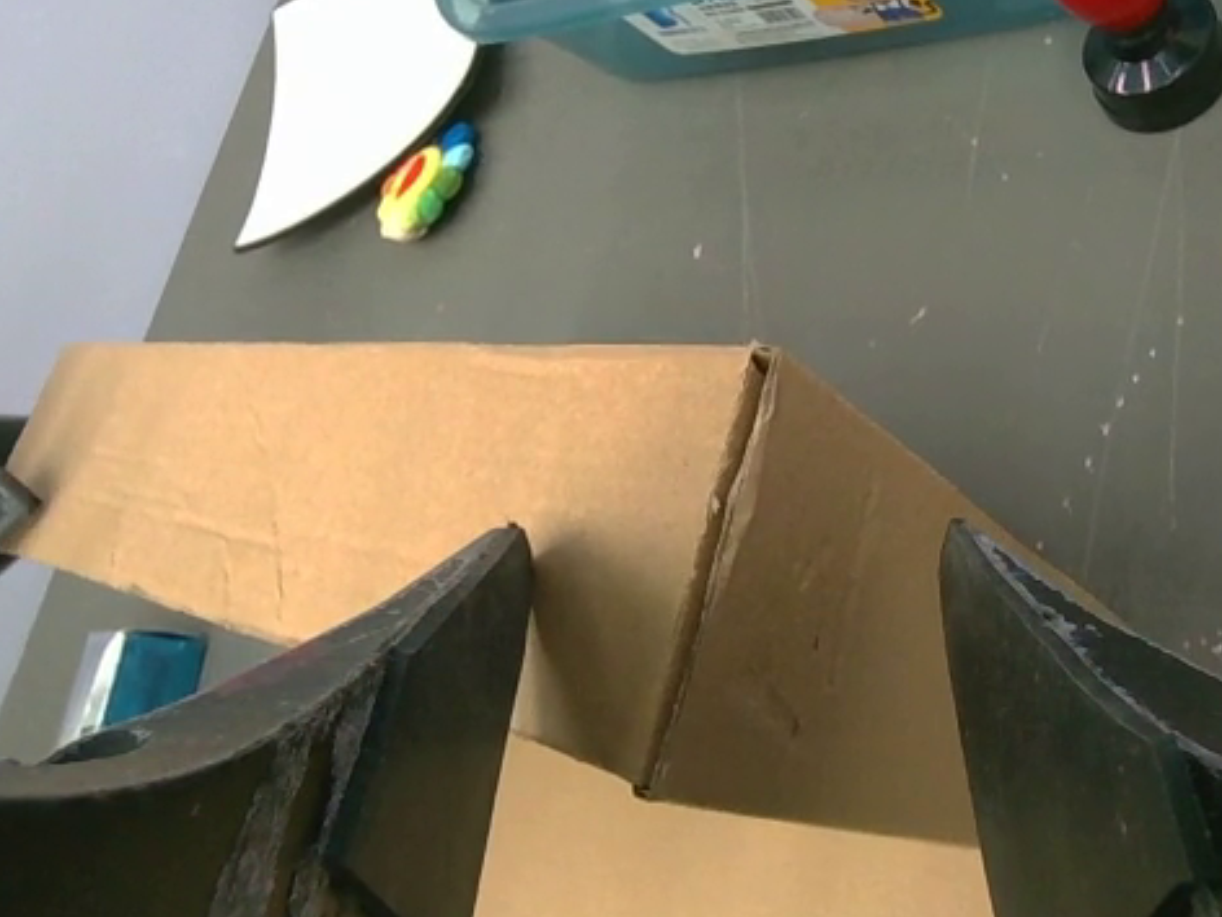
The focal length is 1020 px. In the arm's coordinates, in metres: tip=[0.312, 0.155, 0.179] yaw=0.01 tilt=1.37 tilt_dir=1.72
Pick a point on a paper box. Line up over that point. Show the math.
Paper box: pixel (739, 656)
Spot straight below the gripper: (738, 550)
Error right in the image ≈ 0.004 m
Error up in the image ≈ -0.017 m
Image right, in the arm's axes = (cos(yaw), sin(yaw)) = (cos(0.01), sin(0.01)) = (1.000, 0.010)
Image up, in the arm's axes = (-sin(yaw), cos(yaw)) = (-0.010, 1.000)
Move = error right × image right + error up × image up = 0.004 × (1.000, 0.010) + (-0.017) × (-0.010, 1.000) = (0.004, -0.017) m
Target = tip + move = (0.312, 0.155) + (0.004, -0.017) = (0.316, 0.138) m
Length of the move = √(0.004² + (-0.017)²) = 0.017 m
Lined up before the move (within 0.02 m)? 0.017 < 0.02, so yes
